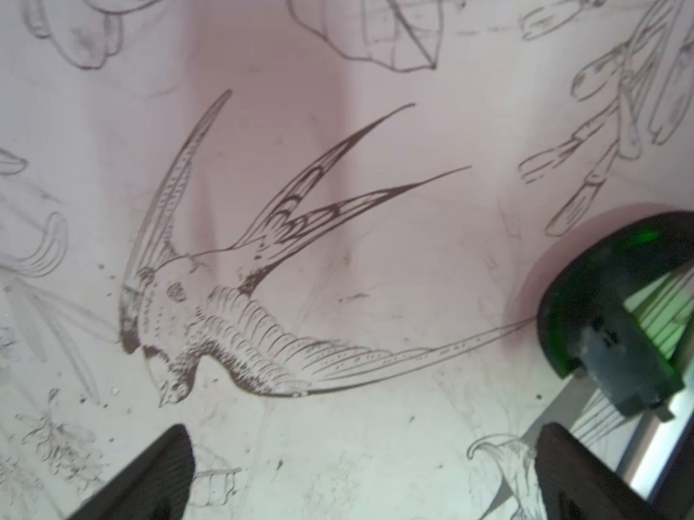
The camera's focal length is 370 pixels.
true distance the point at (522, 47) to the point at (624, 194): 4.5 cm
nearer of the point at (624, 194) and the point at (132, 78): the point at (624, 194)
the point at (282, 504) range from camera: 16.7 cm
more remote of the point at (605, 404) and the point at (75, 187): the point at (75, 187)
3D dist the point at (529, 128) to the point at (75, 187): 15.5 cm
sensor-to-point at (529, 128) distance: 9.3 cm
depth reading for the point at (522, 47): 8.8 cm
